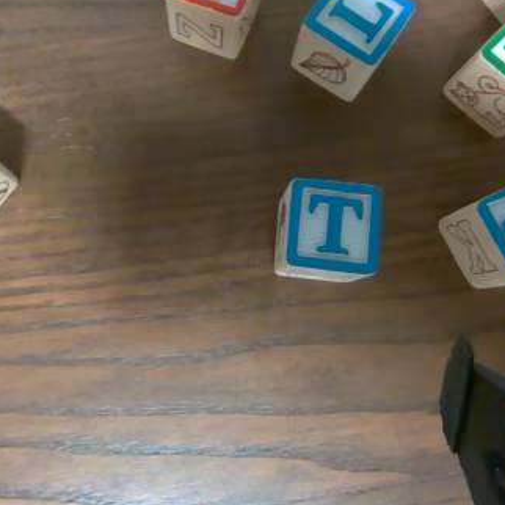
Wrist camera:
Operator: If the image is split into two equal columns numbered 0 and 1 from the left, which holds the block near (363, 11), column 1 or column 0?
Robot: column 1
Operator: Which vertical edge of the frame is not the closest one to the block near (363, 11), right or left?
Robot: left
